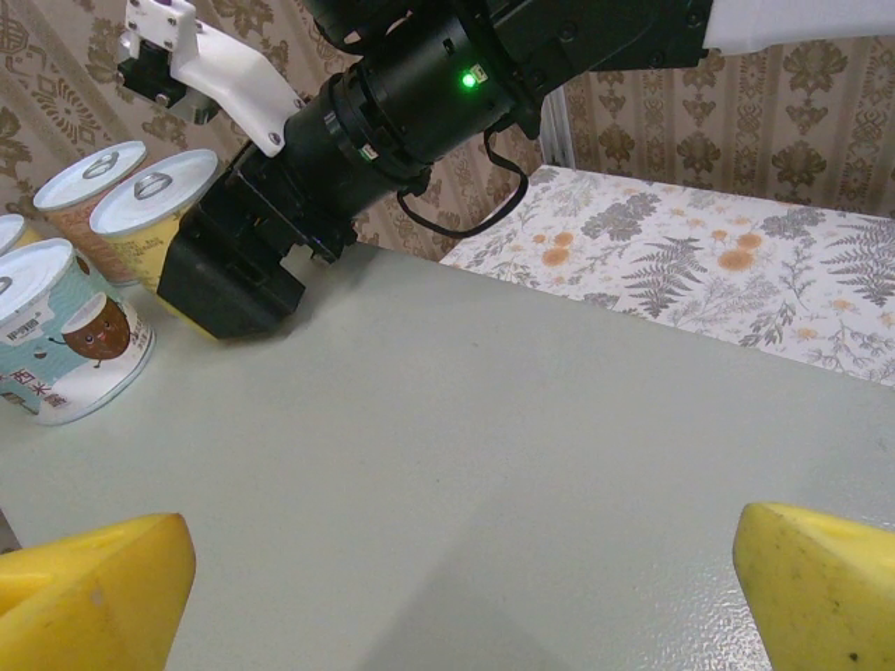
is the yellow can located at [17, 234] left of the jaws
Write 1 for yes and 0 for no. 1
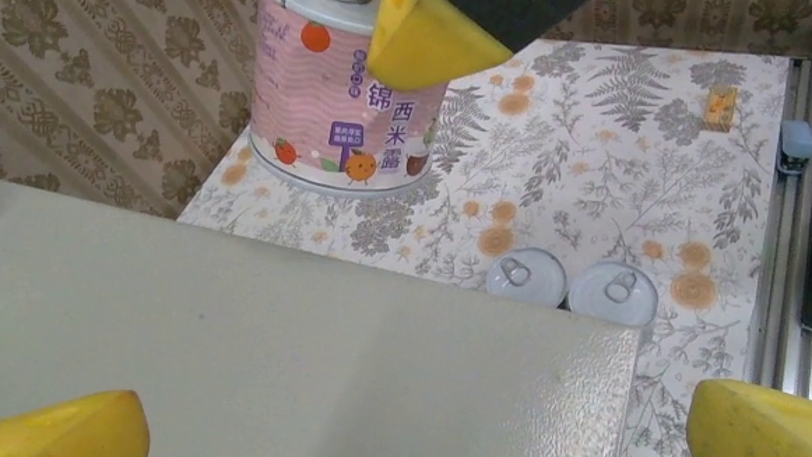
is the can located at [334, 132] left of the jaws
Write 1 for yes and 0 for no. 1
